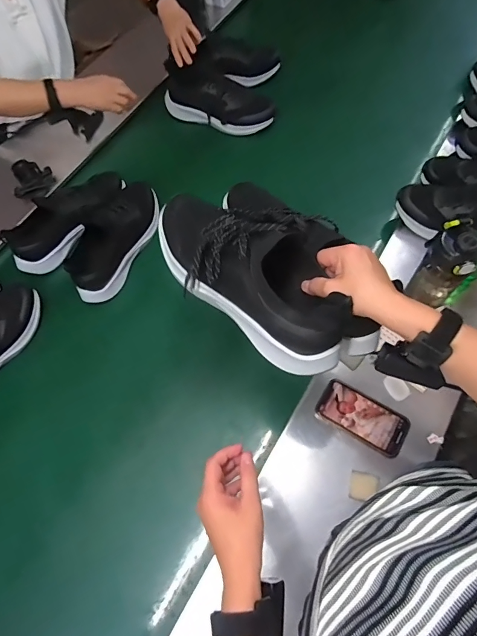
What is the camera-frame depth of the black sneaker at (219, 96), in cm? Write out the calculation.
Edge pixels: (167, 83), (275, 113)
True size across the view ≈ 29.3 cm
Size in the image = √((275 - 167)² + (113 - 83)²) = 112 px
Focal length ≈ 390 px
Distance from the camera = focal length × true size / size in the image = 390 × 29.3 / 112 = 102.0 cm
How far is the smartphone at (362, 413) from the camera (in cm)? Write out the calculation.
Edge pixels: (321, 395), (404, 441)
True size across the view ≈ 16.7 cm
Size in the image = √((404 - 321)² + (441 - 395)²) = 95 px
Distance from the camera = focal length × true size / size in the image = 390 × 16.7 / 95 = 68.6 cm
